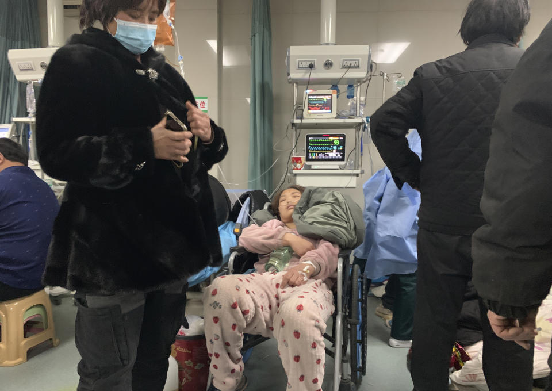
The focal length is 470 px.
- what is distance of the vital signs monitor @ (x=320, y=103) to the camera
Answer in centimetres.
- Approx. 343.6 cm.
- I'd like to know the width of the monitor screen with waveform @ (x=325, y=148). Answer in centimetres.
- Approx. 28.1 cm.
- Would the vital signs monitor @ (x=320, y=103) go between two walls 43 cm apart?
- Yes.
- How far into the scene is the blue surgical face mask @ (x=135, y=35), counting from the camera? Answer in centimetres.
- Approx. 158.6 cm.
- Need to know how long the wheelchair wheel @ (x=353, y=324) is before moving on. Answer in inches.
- Approx. 22.3 in.
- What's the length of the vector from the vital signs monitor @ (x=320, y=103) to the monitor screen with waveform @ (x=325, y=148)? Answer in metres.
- Approx. 0.326 m.
